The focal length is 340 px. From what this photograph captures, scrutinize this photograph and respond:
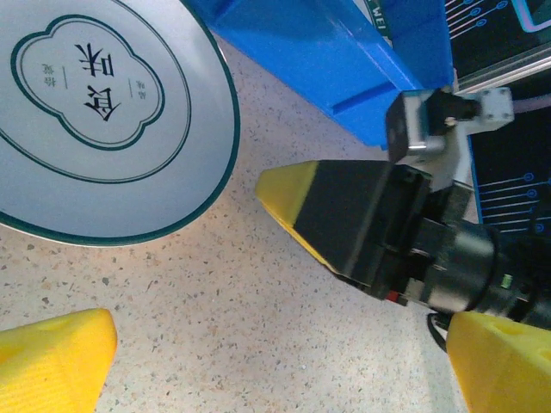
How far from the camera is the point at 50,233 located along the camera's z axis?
0.485 ft

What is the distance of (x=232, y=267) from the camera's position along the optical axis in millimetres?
238

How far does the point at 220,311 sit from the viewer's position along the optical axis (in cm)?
22.4

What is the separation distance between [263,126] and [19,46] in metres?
0.169

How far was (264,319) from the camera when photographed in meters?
0.250

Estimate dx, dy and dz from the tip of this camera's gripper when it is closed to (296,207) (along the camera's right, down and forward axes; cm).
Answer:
(0.9, -3.3, 6.8)

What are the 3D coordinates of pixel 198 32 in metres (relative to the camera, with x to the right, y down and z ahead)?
(-0.054, -0.122, 0.233)

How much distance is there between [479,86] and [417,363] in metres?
0.688

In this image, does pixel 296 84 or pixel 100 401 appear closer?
pixel 100 401

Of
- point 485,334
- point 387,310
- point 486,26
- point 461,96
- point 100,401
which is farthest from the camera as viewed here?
point 486,26

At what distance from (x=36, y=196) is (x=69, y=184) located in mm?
16

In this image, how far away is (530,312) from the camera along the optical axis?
169 millimetres

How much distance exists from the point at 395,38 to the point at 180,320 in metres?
0.430

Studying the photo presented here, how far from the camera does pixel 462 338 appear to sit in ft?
0.283

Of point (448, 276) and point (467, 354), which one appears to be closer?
point (467, 354)

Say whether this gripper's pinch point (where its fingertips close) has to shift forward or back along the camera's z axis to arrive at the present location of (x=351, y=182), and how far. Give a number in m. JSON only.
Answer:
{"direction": "forward", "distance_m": 0.066}

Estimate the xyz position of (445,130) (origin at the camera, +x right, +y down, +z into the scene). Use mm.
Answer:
(94, -42, 185)

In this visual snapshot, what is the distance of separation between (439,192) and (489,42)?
74.1cm

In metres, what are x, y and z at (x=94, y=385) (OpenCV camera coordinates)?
(-0.047, 0.046, 0.085)

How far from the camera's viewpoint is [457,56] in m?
0.743

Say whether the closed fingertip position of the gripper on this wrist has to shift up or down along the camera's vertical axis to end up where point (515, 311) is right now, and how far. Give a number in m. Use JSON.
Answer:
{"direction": "down", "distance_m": 0.021}

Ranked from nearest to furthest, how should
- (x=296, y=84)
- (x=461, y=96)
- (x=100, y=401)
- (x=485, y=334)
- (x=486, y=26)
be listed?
(x=485, y=334), (x=100, y=401), (x=461, y=96), (x=296, y=84), (x=486, y=26)

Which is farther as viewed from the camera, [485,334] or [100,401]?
[100,401]

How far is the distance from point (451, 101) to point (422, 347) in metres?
0.343

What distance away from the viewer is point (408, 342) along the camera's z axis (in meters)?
0.396

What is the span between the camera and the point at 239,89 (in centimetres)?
27.4

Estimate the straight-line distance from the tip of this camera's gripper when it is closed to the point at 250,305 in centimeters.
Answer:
15.6
